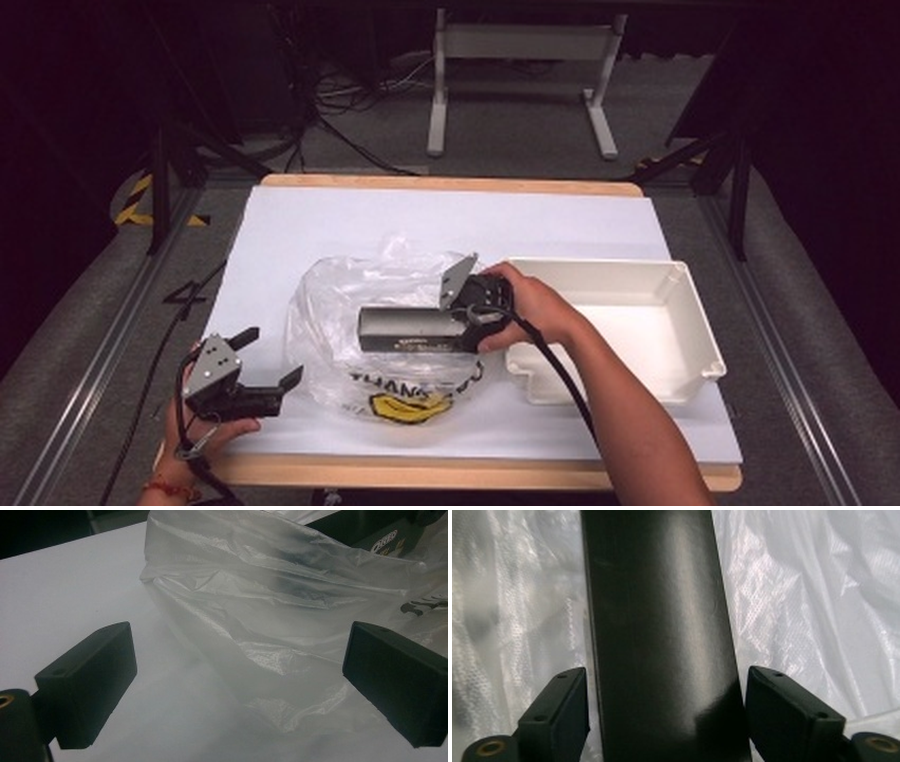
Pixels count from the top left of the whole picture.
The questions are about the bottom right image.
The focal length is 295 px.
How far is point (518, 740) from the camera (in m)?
0.06
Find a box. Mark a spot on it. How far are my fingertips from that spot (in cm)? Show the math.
Where the fingertips would meet: at (665, 684), depth ≈ 11.2 cm
Box: at (663, 673), depth ≈ 8.1 cm
Forward = object depth − fingertip depth = 8.1 − 11.2 = -3.1 cm
Right of the fingertips ≈ -0.3 cm
Down from the fingertips ≈ -0.5 cm
Total distance = √(forward² + right² + down²) = √((-3.1)² + (-0.3)² + (-0.5)²) = 3.2 cm
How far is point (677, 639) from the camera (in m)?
0.08
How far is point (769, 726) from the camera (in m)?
0.08
